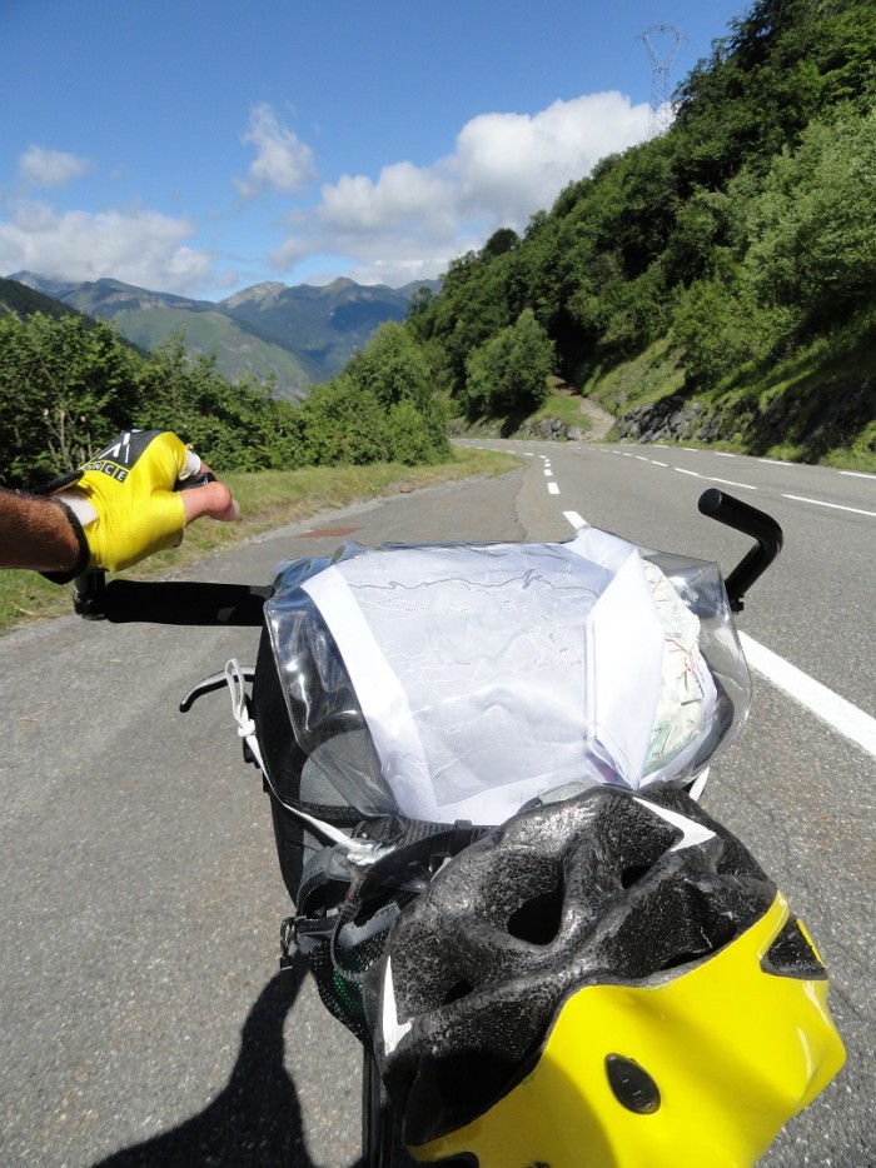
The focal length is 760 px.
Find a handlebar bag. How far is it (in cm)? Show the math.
Location: (489, 674)
Opposite edges: (253, 693), (741, 655)
Size in pixels = sqrt((741 - 253)**2 + (693 - 655)**2) = 489 px
Real size ~ 29.9 cm
Distance = focal length * real size / size in pixels = 760 * 29.9 / 489 = 46.5 cm
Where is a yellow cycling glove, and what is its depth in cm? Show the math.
Location: (128, 499)
Opposite edges: (69, 578), (175, 435)
Size in pixels = sqrt((175 - 69)**2 + (578 - 435)**2) = 178 px
Real size ~ 11.5 cm
Distance = focal length * real size / size in pixels = 760 * 11.5 / 178 = 49.1 cm
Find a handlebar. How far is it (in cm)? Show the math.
Location: (253, 597)
Opposite edges: (78, 612), (779, 537)
Size in pixels = sqrt((779 - 78)**2 + (612 - 537)**2) = 705 px
Real size ~ 53.6 cm
Distance = focal length * real size / size in pixels = 760 * 53.6 / 705 = 57.8 cm
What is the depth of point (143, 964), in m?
0.660
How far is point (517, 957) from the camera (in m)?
0.311
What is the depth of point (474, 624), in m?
0.478
